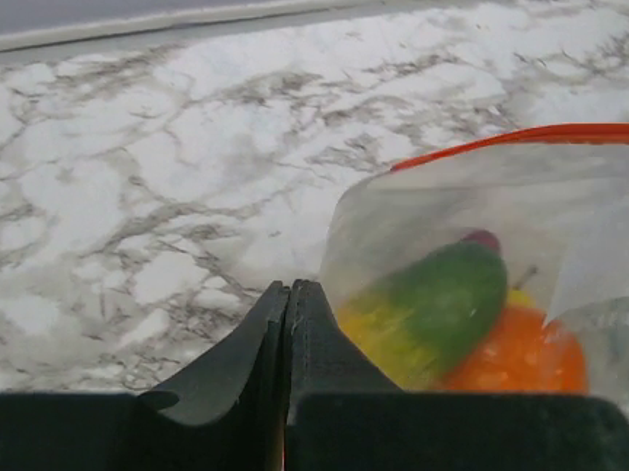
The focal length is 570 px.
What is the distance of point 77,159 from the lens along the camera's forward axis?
0.494 m

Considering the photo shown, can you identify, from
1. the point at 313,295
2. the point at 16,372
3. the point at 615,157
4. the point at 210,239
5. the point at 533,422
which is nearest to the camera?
the point at 533,422

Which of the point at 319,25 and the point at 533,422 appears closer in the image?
the point at 533,422

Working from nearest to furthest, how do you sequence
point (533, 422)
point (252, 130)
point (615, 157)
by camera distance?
point (533, 422), point (615, 157), point (252, 130)

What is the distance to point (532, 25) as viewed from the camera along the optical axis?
0.600 m

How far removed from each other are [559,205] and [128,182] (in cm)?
35.3

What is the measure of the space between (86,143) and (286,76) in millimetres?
194

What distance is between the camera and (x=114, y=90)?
0.530 meters

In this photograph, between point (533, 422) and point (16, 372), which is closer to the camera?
point (533, 422)

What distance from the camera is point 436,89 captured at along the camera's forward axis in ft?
1.813

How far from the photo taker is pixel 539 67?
1.881 feet

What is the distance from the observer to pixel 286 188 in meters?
0.493

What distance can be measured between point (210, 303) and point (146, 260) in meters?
0.064

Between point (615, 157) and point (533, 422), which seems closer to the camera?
point (533, 422)

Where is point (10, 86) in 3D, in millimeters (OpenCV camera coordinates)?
(-282, -139, 526)

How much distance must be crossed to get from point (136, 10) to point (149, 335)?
33.9 centimetres

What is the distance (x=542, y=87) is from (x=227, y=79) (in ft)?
1.018

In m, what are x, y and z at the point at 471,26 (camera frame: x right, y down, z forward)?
(0.165, -0.221, 0.594)

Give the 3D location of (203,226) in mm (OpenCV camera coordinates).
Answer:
(-92, -8, 472)

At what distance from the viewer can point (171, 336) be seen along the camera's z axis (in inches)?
16.90

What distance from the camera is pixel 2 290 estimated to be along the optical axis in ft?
1.436

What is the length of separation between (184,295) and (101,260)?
0.074 metres

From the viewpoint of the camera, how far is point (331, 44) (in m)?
0.572
